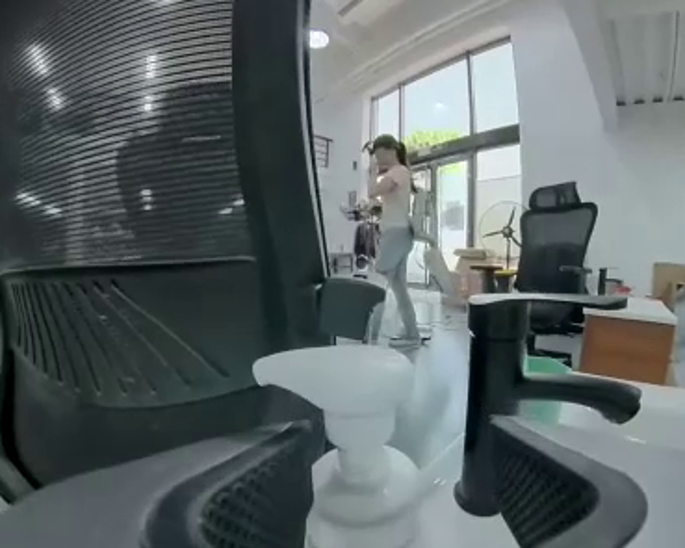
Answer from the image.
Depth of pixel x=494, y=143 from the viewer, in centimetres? 362.3
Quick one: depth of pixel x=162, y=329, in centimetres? 18.4
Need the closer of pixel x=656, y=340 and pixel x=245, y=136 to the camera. pixel x=245, y=136
